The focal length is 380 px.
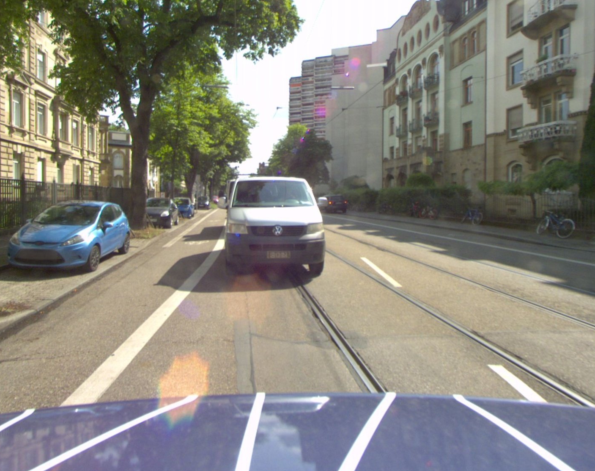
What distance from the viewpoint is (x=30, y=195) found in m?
13.9

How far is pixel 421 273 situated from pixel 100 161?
3604cm

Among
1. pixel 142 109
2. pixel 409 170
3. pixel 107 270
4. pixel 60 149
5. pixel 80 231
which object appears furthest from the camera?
pixel 409 170

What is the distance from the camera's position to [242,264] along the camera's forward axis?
6.64 metres

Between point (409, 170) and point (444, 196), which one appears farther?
point (409, 170)

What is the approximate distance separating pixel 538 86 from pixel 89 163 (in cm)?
3479

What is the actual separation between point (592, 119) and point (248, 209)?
43.8 ft

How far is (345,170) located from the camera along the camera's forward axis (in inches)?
2684

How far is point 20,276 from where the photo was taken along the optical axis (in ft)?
23.5

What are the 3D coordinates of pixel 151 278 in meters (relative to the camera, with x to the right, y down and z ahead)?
(-3.11, 0.88, 7.96)

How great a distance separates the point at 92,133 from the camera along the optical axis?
34.6 meters

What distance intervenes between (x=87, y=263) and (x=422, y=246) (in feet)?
32.3

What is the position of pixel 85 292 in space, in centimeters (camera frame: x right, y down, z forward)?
(-400, 105, 698)

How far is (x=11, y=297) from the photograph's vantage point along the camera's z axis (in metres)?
6.25

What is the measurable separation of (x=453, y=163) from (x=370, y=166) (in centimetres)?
2179

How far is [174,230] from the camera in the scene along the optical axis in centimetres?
1807

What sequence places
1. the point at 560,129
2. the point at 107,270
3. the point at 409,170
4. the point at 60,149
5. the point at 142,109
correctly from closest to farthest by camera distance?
the point at 107,270 → the point at 142,109 → the point at 560,129 → the point at 60,149 → the point at 409,170

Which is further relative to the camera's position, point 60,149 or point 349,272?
point 60,149

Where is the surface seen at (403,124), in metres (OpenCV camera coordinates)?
(11.11, -11.96, 41.73)

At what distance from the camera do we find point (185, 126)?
22.5m

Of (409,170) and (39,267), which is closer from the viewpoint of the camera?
(39,267)

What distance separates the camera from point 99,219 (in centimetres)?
852

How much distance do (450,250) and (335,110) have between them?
222 feet
